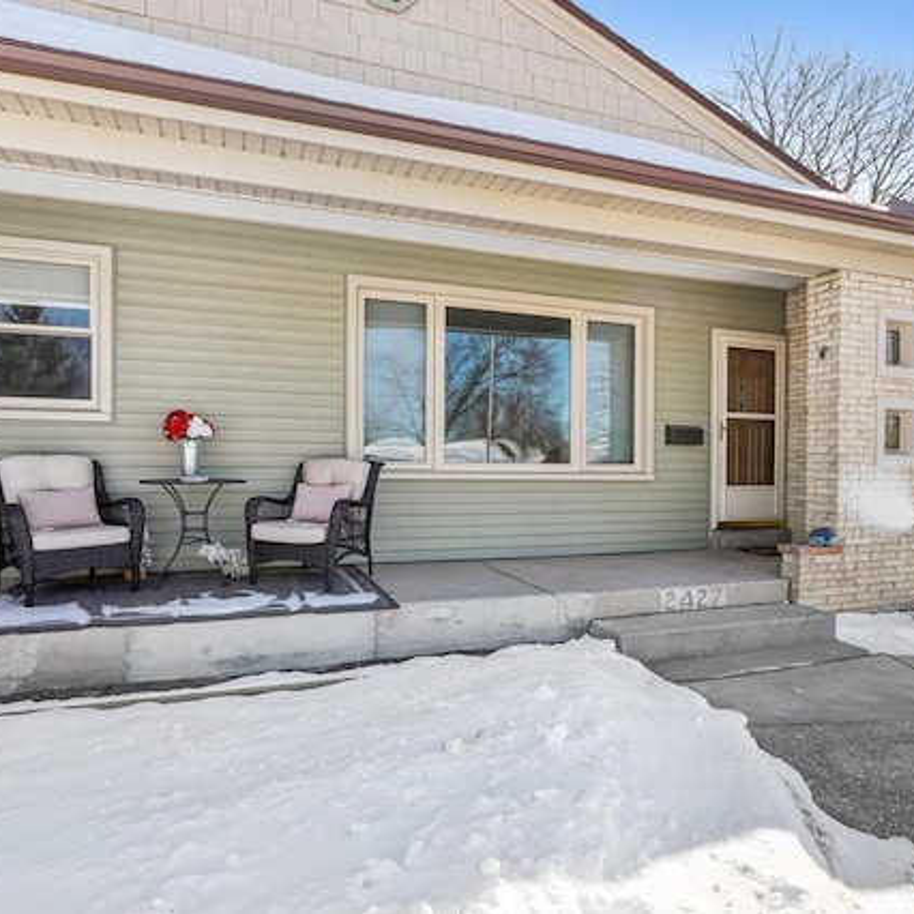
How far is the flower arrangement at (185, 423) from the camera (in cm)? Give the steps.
Edge pixels: (161, 429), (215, 427)
Real size ≈ 38.1 cm
Size in the image = √((215 − 161)² + (429 − 427)²) = 54 px
Focal length ≈ 660 px
Depth = focal length × real size / size in the image = 660 × 38.1 / 54 = 465.7 cm
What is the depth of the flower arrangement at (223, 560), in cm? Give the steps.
Edge pixels: (197, 554), (248, 565)
Real size ≈ 36.8 cm
Size in the image = √((248 − 197)² + (565 − 554)²) = 52 px
Depth = focal length × real size / size in the image = 660 × 36.8 / 52 = 467.1 cm
